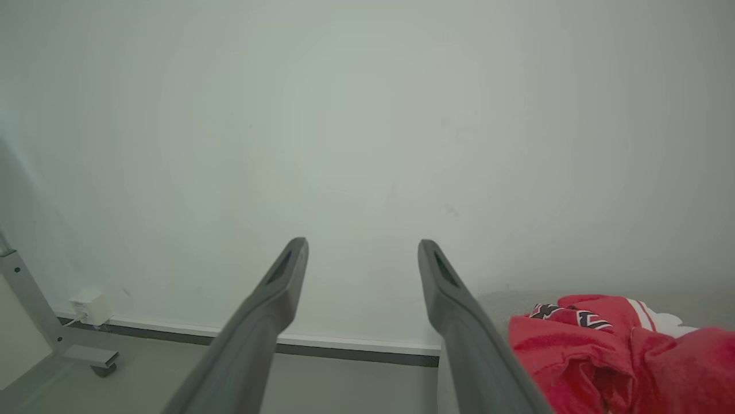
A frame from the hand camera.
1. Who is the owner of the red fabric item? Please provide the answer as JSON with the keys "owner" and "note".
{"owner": null, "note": "The owner cannot be determined from the photograph."}
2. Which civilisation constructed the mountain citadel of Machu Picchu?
Machu Picchu was constructed by the Inca civilisation.
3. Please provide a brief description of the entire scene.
Two grey gripper fingers extend into the view before a pale, largely bare wall and a grey floor. Crumpled red fabric with some white and dark markings lies at the lower right, while part of a metal-framed stand with a wheel and a small white box near the wall are visible at the lower left.
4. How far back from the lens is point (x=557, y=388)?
10.0 inches
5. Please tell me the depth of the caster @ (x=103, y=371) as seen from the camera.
28.8 inches
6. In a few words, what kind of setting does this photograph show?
An indoor room with a plain wall.
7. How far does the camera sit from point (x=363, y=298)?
26.4 inches
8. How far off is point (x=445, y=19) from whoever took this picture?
16.5 inches
